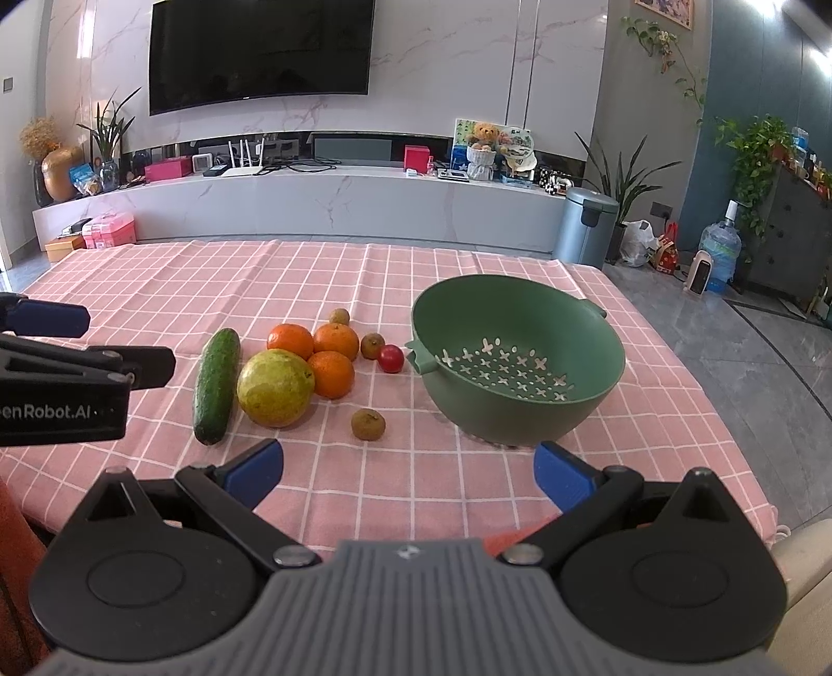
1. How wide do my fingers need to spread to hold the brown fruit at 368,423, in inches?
My estimate is 1.1 in.
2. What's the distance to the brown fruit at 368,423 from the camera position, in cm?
It's roughly 30.6 cm from the lens.
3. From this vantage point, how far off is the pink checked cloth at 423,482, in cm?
Maybe 28.7 cm.
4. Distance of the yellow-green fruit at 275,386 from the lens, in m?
Its depth is about 0.281 m.
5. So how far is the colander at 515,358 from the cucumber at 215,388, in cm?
roughly 30.6 cm
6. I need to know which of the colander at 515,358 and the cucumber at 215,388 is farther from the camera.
The colander, it's more distant.
